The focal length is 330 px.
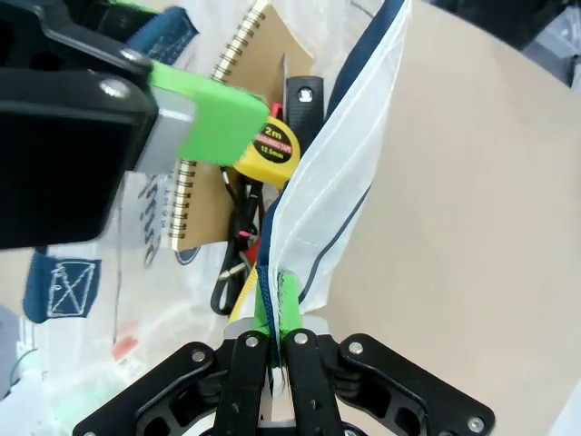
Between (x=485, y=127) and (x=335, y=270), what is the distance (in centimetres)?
27.1

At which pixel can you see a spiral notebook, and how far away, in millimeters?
(205, 203), 270 millimeters

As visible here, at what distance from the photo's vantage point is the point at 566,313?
385 millimetres

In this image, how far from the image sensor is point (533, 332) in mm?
387

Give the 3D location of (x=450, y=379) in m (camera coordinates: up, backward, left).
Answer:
(-0.219, -0.392, -0.226)

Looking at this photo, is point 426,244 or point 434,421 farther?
point 426,244

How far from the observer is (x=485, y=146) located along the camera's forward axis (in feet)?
1.21

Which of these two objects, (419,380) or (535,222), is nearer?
(419,380)

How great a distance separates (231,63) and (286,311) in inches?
7.19

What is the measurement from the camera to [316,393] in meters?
0.08

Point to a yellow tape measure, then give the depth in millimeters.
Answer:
[270,146], 260 millimeters

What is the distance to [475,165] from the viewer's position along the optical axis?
369mm

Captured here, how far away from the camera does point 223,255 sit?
0.33 meters

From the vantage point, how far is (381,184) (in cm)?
37.2

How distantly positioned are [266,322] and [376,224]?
0.28 m

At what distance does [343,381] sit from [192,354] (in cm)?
5.0

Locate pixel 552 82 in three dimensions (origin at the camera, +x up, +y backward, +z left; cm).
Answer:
(21.9, -35.5, -40.2)

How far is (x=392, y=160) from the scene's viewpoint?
370mm
